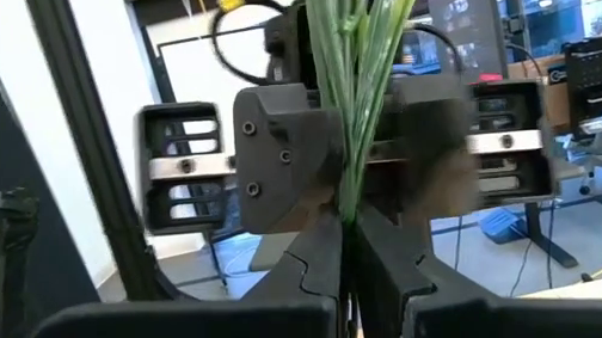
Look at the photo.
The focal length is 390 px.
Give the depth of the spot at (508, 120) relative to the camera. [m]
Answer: 0.19 meters or so.
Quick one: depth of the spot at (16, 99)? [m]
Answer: 2.54 meters.
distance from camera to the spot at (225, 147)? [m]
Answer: 0.19 meters.
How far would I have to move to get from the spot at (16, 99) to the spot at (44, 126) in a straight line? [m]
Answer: They're about 0.23 meters apart.
